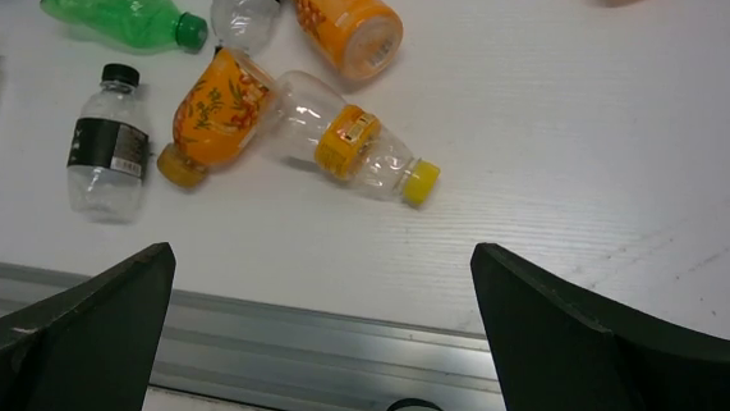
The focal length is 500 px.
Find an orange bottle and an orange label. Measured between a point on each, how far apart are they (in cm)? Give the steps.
Orange bottle: at (356, 30), depth ≈ 37.3 cm
Orange label: at (339, 151), depth ≈ 37.8 cm
Offset across the image ≈ 9.1 cm
Depth offset = 37.8 − 37.3 = 0.5 cm
Straight-line distance = √(offset across the image² + depth offset²) = √(9.1² + 0.5²) = 9.1 cm
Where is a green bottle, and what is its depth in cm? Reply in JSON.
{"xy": [120, 7], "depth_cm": 45.7}
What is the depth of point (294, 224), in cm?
42.0
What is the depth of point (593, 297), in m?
0.10
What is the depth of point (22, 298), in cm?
45.8
